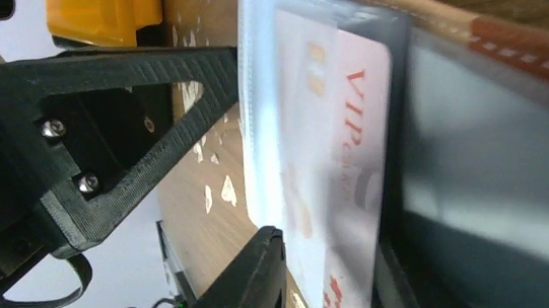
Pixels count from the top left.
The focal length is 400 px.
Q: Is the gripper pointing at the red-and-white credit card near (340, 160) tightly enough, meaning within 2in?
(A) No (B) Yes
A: B
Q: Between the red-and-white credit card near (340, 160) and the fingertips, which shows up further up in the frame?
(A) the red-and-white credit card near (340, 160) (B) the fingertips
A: A
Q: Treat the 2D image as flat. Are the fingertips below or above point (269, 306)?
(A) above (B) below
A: A
